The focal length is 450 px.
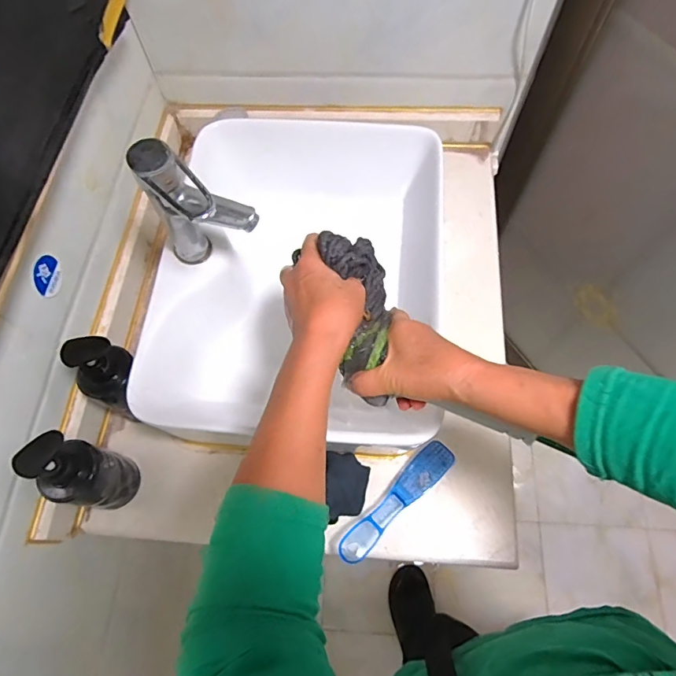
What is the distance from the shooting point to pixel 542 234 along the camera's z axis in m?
1.02

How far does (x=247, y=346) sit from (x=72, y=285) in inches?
9.16

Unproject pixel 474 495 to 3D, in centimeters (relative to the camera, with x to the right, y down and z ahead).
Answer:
(17.8, 20.7, 58.4)

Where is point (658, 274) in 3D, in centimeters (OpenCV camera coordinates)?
(59.3, -11.6, 84.6)

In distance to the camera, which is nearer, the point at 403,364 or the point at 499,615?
the point at 403,364

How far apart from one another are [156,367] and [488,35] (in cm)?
64.8

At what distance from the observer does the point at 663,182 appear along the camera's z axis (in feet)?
2.47

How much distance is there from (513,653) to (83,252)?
0.66m

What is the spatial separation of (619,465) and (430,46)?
0.64 metres

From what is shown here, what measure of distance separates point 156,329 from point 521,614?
115.0cm

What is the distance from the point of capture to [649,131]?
0.73m

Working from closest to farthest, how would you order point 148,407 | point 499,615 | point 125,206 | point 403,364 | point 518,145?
point 403,364, point 148,407, point 125,206, point 518,145, point 499,615

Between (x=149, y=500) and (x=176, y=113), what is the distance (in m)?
0.64

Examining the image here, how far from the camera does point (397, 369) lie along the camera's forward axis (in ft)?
1.29

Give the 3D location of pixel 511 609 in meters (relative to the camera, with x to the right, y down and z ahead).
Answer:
(0.447, 0.703, 1.137)

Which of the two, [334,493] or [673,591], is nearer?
[334,493]

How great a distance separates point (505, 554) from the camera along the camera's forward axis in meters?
0.56

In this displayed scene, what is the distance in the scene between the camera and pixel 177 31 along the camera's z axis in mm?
705

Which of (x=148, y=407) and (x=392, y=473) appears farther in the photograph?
(x=392, y=473)

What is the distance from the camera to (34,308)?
0.53m

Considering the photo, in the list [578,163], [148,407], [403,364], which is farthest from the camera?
[578,163]

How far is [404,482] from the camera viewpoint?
0.57 metres

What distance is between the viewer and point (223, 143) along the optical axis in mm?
692
